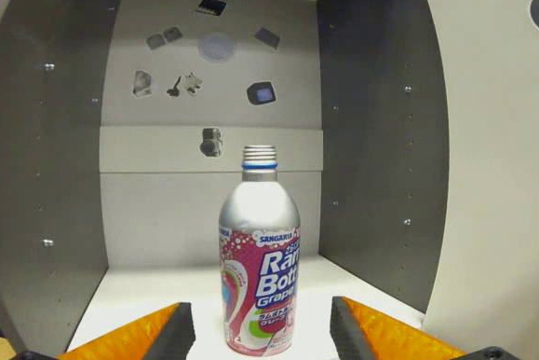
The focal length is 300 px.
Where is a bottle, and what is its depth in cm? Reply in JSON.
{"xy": [261, 218], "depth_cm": 19.9}
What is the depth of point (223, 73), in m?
0.44
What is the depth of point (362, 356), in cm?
8.2
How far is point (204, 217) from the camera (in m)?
0.43
